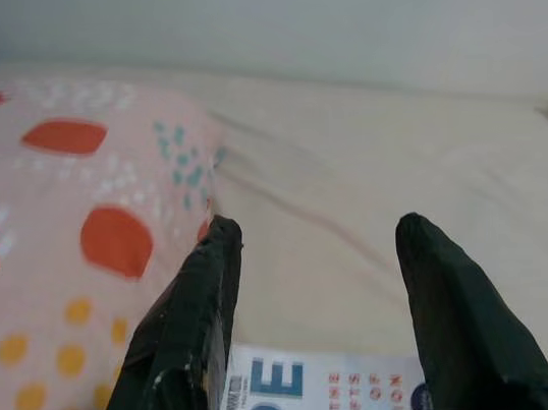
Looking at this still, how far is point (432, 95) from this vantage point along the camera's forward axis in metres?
0.90

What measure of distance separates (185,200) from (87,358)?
0.594 feet

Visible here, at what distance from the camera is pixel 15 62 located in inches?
31.62

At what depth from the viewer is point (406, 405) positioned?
30.9 centimetres

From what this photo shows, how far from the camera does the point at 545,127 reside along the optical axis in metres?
0.84

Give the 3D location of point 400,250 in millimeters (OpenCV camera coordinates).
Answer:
(32, 11, 105)

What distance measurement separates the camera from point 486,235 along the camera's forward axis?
535 mm

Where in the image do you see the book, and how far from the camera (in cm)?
(343, 409), 30.8 cm

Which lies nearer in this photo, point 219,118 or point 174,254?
point 174,254

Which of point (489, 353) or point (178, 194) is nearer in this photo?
point (489, 353)

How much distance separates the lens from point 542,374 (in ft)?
0.20

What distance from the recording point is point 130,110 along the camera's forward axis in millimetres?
407

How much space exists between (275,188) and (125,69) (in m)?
0.46

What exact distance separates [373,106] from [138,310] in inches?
26.62

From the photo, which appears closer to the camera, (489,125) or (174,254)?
(174,254)

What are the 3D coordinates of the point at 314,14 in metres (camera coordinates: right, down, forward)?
(0.079, -0.379, 0.818)

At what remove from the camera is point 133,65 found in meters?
0.84

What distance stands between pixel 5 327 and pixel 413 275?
200 mm
